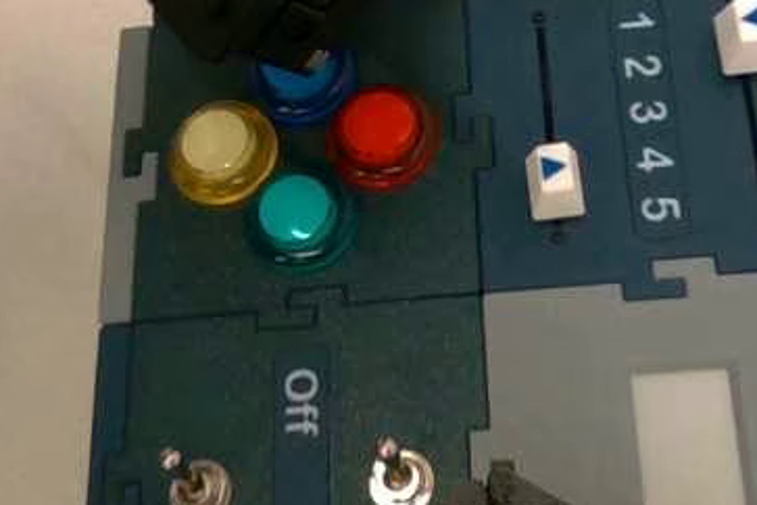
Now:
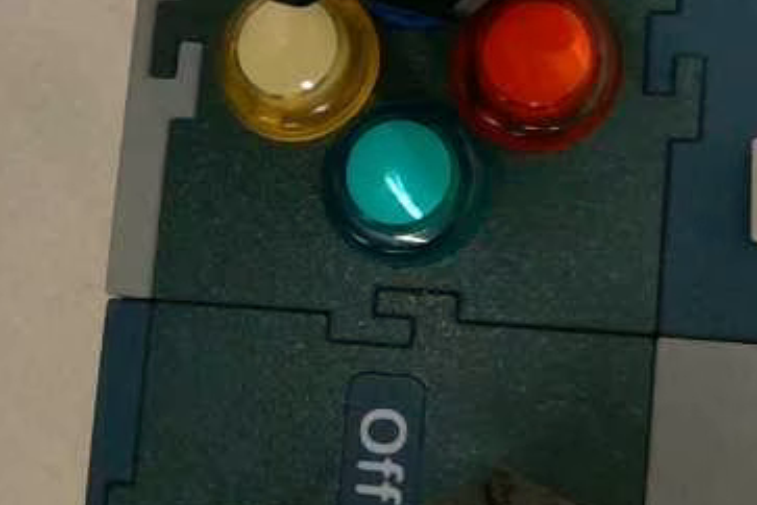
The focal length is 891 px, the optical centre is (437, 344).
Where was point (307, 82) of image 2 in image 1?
[228, 162]
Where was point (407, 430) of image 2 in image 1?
[318, 382]
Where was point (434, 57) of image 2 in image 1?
[315, 140]
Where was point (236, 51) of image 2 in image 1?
[181, 148]
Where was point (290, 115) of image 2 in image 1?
[220, 185]
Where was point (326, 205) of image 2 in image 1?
[248, 241]
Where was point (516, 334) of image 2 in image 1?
[387, 307]
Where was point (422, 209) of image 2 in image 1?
[314, 232]
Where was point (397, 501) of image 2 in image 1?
[315, 433]
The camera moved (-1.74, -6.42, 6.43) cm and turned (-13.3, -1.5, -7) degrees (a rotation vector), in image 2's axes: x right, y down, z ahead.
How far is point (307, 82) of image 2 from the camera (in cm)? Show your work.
Same point in image 1: (228, 162)
Lens distortion: small
With the camera's turn undone = (228, 162) rotated by (13.3, 1.5, 7) degrees = (275, -92)
Parallax in y = -92 - 82 = -174 px
Pixels from centre = -92 - 344 = -436 px
Depth = (focal length * move down - pixels from centre * move ahead) / parallax = (891 * (-6.42) - (-436) * 6.43) / (-174) = (-5720.22 - (-2803.48)) / (-174) = -2916.74 / (-174) = 16.8 cm
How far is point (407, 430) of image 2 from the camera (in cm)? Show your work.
Same point in image 1: (318, 382)
Lens distortion: small
With the camera's turn undone = (318, 382) rotated by (13.3, 1.5, 7) degrees = (349, 160)
Parallax in y = 160 - 430 = -270 px
Pixels from centre = 160 - 344 = -184 px
Depth = (focal length * move down - pixels from centre * move ahead) / parallax = (891 * (-6.42) - (-184) * 6.43) / (-270) = (-5720.22 - (-1183.12)) / (-270) = -4537.1 / (-270) = 16.8 cm
